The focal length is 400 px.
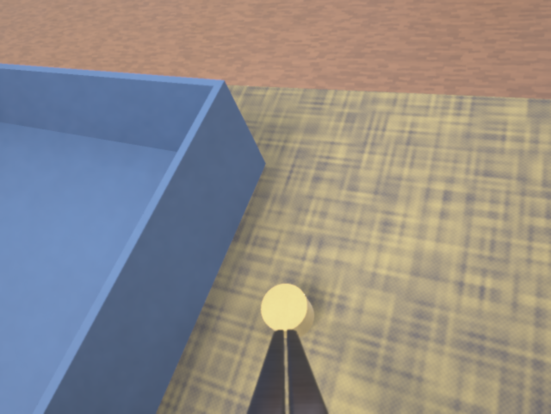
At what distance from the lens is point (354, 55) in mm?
1194

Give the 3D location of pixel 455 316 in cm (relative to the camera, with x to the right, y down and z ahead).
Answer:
(8.0, 4.9, 17.7)

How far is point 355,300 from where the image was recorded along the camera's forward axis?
192 mm

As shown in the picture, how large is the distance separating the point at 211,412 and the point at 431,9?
132.5cm

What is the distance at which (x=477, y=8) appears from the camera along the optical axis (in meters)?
1.153

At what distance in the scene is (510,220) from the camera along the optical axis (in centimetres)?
19.1

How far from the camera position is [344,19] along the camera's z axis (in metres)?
1.286

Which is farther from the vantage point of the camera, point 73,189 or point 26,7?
point 26,7

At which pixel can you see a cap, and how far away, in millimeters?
(287, 310), 181 millimeters

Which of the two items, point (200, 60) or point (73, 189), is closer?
point (73, 189)

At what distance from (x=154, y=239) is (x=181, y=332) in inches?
2.30

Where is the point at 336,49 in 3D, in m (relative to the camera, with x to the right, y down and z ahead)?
(0.187, -0.484, 1.228)

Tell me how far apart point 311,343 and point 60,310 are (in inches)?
5.86

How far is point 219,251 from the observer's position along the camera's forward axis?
21.8 centimetres

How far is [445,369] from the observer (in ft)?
0.552

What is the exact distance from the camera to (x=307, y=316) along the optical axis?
0.597 feet

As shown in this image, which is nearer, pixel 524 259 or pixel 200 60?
pixel 524 259

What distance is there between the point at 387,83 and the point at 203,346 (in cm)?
105.4
